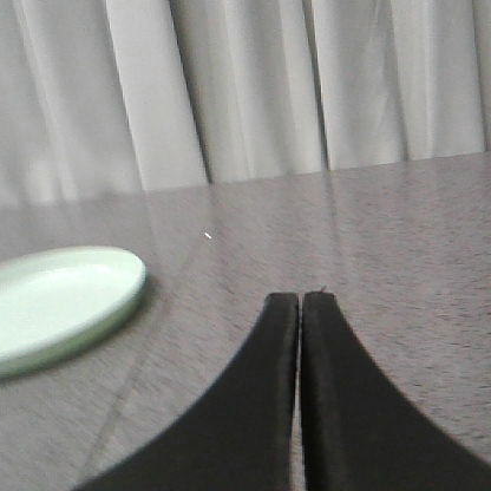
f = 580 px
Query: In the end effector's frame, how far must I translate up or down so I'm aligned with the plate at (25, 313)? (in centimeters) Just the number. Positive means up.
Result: -19.3
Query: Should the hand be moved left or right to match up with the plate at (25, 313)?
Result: left
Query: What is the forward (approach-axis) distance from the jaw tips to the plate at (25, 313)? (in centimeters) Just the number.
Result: 30.3
